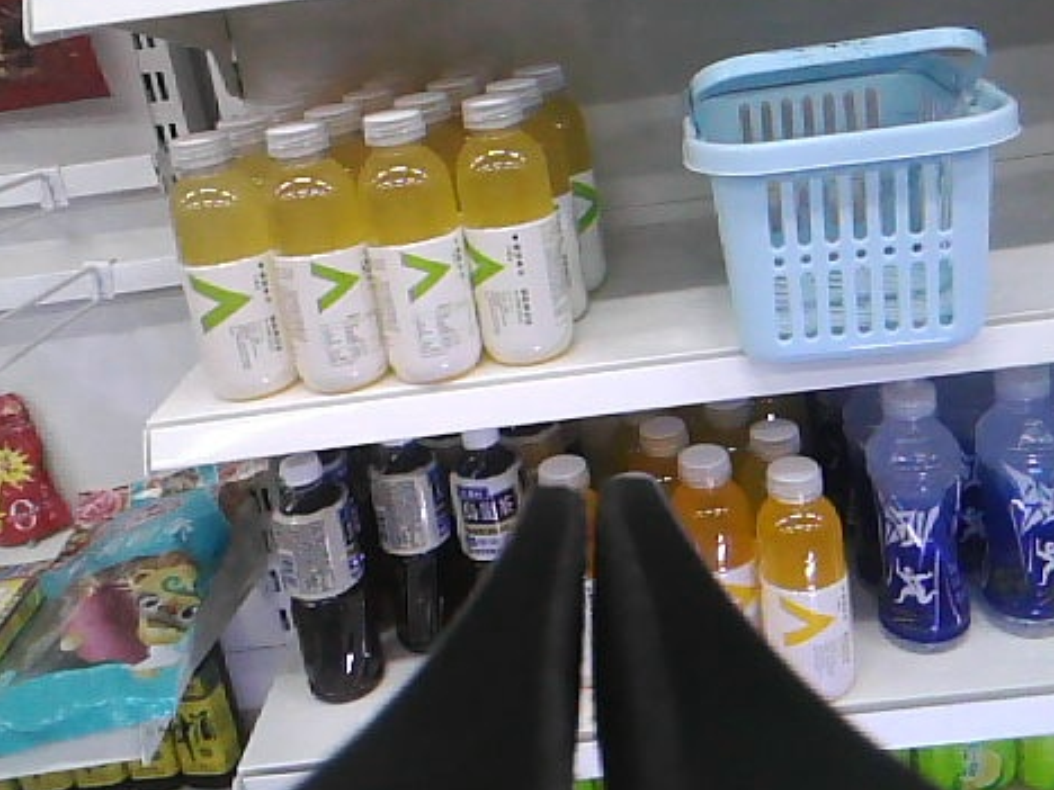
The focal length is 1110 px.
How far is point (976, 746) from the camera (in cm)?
102.6
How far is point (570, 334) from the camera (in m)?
0.786
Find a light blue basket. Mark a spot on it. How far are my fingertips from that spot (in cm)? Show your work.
Where the fingertips would meet: pixel (584, 561), depth ≈ 12.0 cm
Light blue basket: pixel (843, 151), depth ≈ 63.7 cm
Ahead = object depth − fingertip depth = 63.7 − 12.0 = 51.7 cm
Right of the fingertips ≈ 14.9 cm
Down from the fingertips ≈ -10.6 cm
Straight-line distance = √(ahead² + right² + down²) = √(51.7² + 14.9² + (-10.6)²) = 54.8 cm
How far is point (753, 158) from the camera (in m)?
0.640
